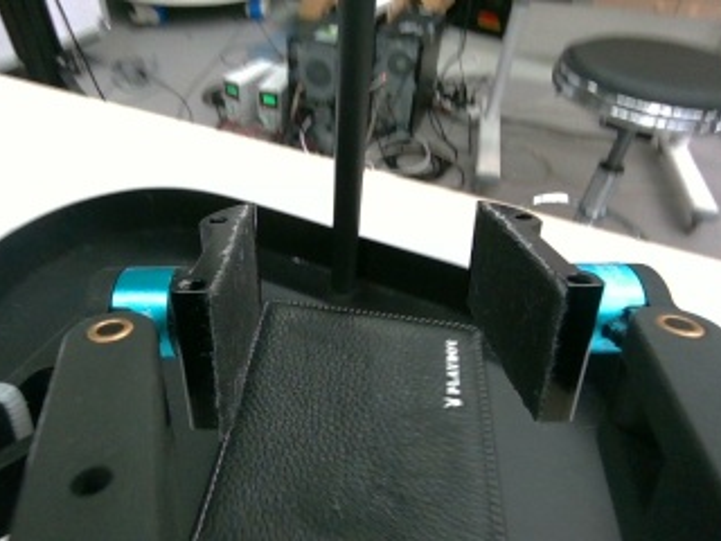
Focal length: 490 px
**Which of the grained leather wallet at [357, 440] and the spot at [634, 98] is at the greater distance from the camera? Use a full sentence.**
Between the grained leather wallet at [357, 440] and the spot at [634, 98], the more distant from the lens is the spot at [634, 98].

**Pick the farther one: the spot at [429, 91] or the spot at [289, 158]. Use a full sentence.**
From the camera's viewpoint, the farther of the spot at [429, 91] and the spot at [289, 158] is the spot at [429, 91].

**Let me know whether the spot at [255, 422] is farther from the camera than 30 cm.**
No

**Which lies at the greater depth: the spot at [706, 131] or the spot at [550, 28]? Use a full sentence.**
Ranking the spot at [706, 131] and the spot at [550, 28] by depth, the farther comes out as the spot at [550, 28].

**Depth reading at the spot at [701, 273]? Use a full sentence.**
From where the picture was taken, the spot at [701, 273] is about 29.5 cm away.

